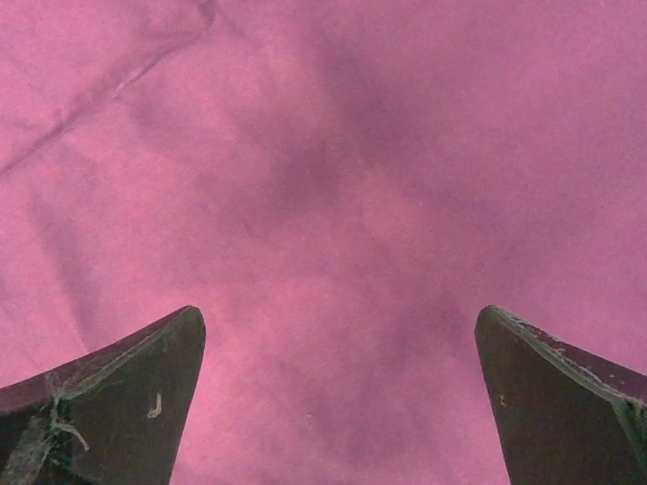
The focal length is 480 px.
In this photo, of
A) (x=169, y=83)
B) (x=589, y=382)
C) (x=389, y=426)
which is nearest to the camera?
(x=589, y=382)

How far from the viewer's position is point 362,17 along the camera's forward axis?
0.242 meters

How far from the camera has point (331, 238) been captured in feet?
0.825

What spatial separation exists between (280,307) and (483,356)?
0.133m

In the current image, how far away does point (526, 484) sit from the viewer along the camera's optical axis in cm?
10.7

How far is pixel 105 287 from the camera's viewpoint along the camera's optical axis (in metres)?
0.246

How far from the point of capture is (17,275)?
24.2 centimetres

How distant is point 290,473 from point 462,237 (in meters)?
0.160

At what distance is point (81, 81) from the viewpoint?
0.235m

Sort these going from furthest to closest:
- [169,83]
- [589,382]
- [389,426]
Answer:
[389,426], [169,83], [589,382]

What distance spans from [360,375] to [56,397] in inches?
7.76

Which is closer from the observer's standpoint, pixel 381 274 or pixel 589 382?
pixel 589 382

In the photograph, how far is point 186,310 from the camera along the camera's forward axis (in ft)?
0.451

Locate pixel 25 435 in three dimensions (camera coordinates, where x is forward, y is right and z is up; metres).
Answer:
(0.067, -0.041, -0.027)

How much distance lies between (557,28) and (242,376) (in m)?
0.248

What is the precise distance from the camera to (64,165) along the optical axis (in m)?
0.239

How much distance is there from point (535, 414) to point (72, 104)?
0.780 feet

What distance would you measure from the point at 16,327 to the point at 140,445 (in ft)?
0.595

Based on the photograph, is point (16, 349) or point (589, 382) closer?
point (589, 382)

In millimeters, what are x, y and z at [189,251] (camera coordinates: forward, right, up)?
(247, -68, -5)

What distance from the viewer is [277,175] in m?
0.246

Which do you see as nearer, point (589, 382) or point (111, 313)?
point (589, 382)

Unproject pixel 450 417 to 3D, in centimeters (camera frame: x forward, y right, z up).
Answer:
(26.6, 7.2, -9.9)
